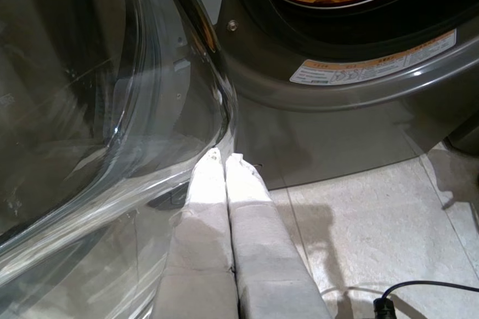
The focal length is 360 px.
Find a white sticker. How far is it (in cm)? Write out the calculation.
Location: (315, 73)
Edge pixels: (289, 80), (453, 46)
Apparent span = √((453 − 289)² + (80 − 46)²) = 167 px
Real span ≈ 25.4 cm
Depth = focal length × real span ÷ apparent span = 360 × 25.4 ÷ 167 = 54.8 cm
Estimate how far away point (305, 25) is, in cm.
47.6
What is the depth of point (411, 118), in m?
0.643
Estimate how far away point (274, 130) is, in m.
0.582
